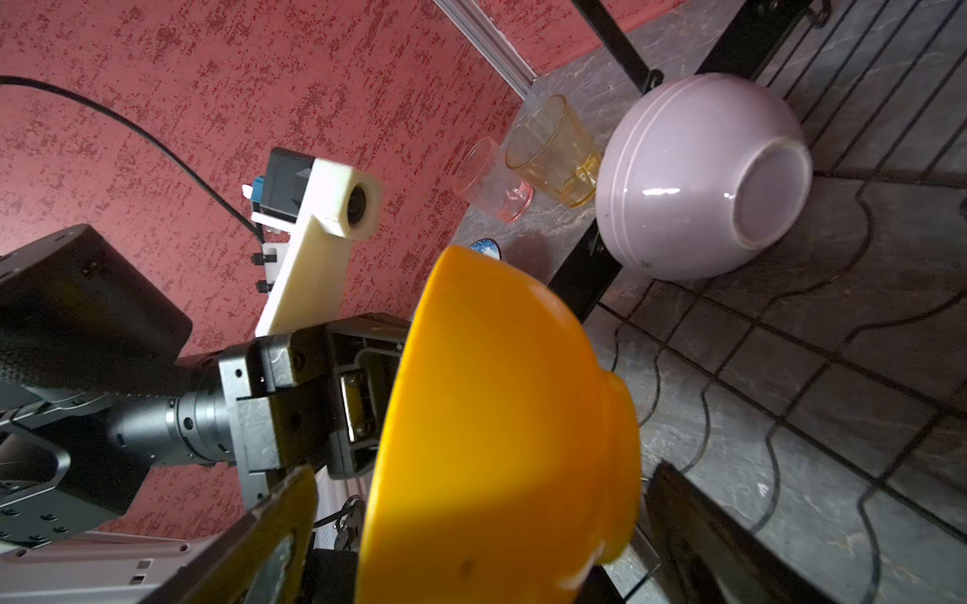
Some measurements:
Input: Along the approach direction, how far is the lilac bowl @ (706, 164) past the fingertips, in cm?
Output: Approx. 10cm.
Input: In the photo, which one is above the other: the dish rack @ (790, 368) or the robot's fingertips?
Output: The dish rack @ (790, 368) appears above the robot's fingertips in the photo.
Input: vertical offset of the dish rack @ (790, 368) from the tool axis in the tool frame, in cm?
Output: Move 3cm down.
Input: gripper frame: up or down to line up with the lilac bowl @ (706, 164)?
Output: It's up.
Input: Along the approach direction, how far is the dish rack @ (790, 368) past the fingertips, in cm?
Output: Approx. 9cm.
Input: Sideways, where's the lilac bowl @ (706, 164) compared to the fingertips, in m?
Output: Just about 0.11m to the right.
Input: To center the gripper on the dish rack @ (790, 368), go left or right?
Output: That's right.
